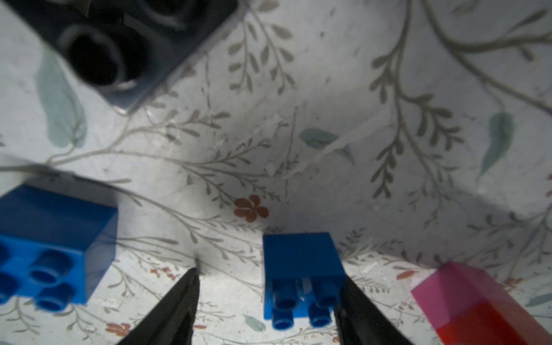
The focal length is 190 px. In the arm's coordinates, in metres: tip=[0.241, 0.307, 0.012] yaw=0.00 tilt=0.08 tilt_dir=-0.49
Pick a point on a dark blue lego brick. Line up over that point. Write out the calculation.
Dark blue lego brick: pixel (301, 259)
Spot straight below the gripper: (269, 278)
Offset right in the image ≈ 0.012 m
Offset up in the image ≈ 0.023 m
Image right, in the arm's axes = (cos(yaw), sin(yaw)) = (cos(0.00), sin(0.00)) = (1.000, 0.000)
Image up, in the arm's axes = (-sin(yaw), cos(yaw)) = (0.000, 1.000)
Move = offset right × image right + offset up × image up = 0.012 × (1.000, 0.000) + 0.023 × (0.000, 1.000) = (0.012, 0.023) m
Target = tip + move = (0.241, 0.307) + (0.012, 0.023) = (0.253, 0.330) m
Length of the move = √(0.012² + 0.023²) = 0.026 m
Already lined up (within 0.02 m)? 0.026 ≥ 0.02, so no
